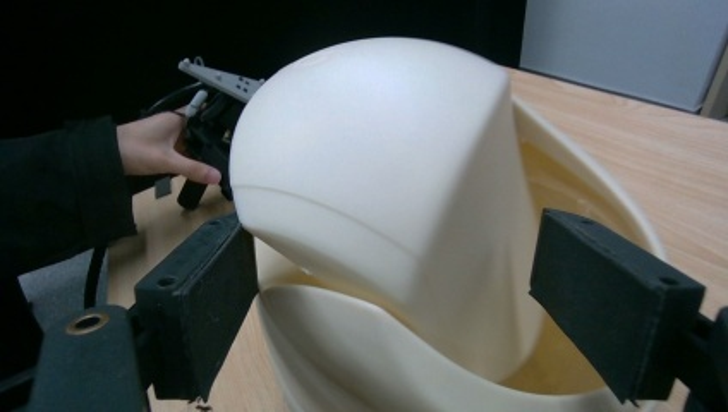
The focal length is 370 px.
1. what is distance of the spot at 234,90 to the camera
Measure in millimeters. Leave out the unit.
344
2. what is distance of the spot at 593,72 to the camera
Measure in millimeters. Leave out the unit.
1475
3. what is distance of the spot at 196,304 to the camera
Measure in millimeters. Leave out the unit.
64
4. what is distance of the spot at 66,133 to the camera
Measure in millimeters. Leave out the unit.
327
5. what is distance of the spot at 684,359 to the camera
Measure in millimeters. Leave out the unit.
62
6. what is distance of the spot at 188,169 to the camera
Measure in millimeters. Leave out the unit.
358
7. How far into the scene is the spot at 146,337, counting from the camera in millimeters? Leave out the unit.
60
